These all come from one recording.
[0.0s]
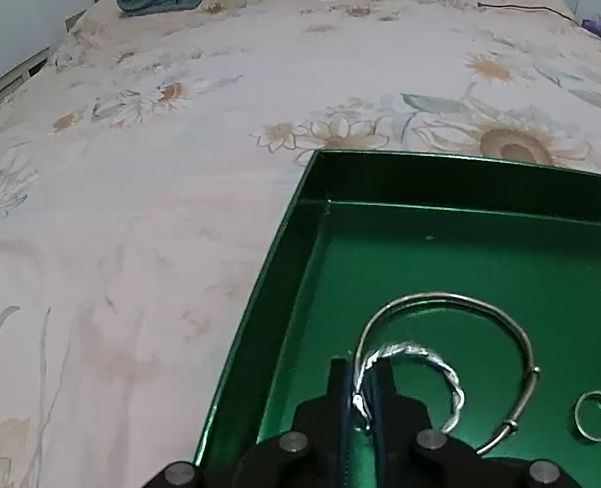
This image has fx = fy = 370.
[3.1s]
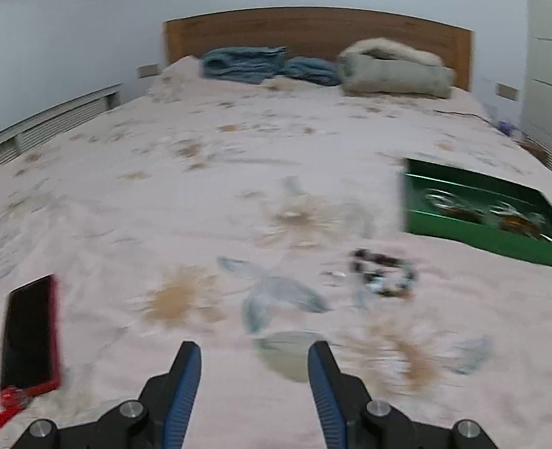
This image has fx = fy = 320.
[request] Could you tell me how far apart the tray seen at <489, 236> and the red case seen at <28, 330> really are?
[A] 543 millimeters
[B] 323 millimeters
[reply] A
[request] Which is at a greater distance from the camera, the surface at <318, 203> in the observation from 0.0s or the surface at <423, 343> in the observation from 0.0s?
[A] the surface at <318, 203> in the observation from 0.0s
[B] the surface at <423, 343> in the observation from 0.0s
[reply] A
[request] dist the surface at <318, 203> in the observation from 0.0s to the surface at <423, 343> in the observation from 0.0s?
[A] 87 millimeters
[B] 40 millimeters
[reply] A
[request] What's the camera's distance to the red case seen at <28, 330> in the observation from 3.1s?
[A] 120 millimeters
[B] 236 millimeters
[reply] B
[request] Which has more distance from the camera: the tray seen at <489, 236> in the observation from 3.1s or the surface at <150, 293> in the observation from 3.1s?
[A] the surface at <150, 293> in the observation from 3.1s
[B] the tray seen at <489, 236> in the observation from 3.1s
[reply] B
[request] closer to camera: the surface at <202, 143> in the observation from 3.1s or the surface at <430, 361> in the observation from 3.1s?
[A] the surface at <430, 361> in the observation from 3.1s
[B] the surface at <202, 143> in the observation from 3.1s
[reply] A
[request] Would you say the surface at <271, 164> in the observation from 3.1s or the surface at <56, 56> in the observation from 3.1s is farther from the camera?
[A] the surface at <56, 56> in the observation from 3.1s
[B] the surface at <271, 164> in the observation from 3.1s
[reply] A
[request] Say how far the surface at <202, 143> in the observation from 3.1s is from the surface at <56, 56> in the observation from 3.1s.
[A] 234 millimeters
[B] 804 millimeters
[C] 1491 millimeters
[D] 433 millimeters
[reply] C
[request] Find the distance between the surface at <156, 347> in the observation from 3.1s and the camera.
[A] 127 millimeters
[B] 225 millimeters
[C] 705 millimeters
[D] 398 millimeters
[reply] B
